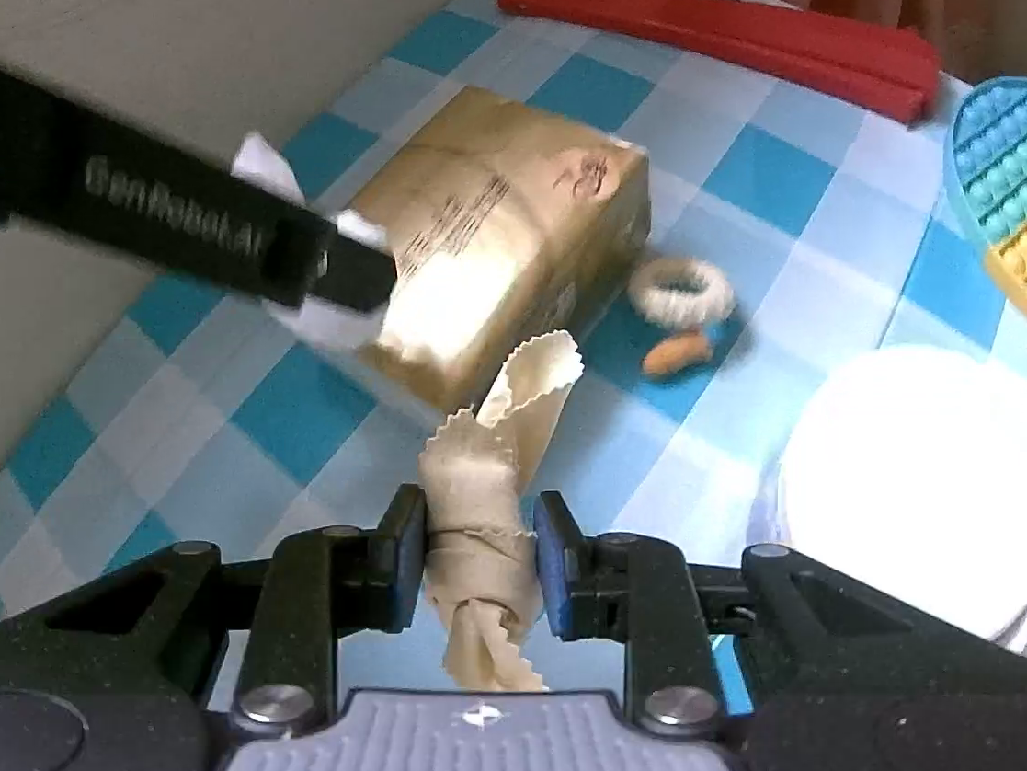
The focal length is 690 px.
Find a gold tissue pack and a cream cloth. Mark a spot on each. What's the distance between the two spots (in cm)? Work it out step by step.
Gold tissue pack: at (512, 212), depth ≈ 24.5 cm
Cream cloth: at (476, 469), depth ≈ 15.0 cm
Difference in the image plane ≈ 7.7 cm
Depth difference = 24.5 - 15.0 = 9.5 cm
Distance = √(difference in the image plane² + depth difference²) = √(7.7² + 9.5²) = 12.2 cm
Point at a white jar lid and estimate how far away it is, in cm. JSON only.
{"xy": [916, 473], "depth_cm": 16.8}
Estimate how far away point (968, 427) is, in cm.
17.0
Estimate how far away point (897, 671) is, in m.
0.060
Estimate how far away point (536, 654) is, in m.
0.228
